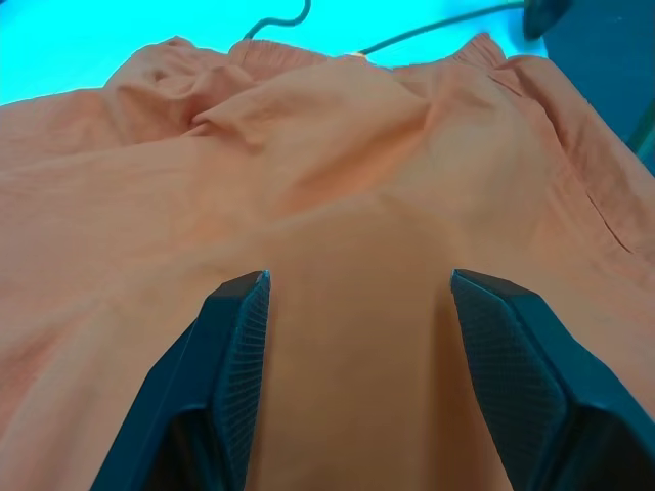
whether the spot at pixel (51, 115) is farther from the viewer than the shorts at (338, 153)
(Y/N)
Y.
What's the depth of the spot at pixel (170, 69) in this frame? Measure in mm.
Approx. 239 mm.
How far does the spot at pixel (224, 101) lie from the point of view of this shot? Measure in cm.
Approx. 21.2 cm.
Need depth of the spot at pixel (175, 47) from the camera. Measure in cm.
Approx. 26.5 cm.
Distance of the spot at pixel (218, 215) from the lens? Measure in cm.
Approx. 17.4 cm.
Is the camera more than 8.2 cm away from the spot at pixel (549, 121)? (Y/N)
Y.
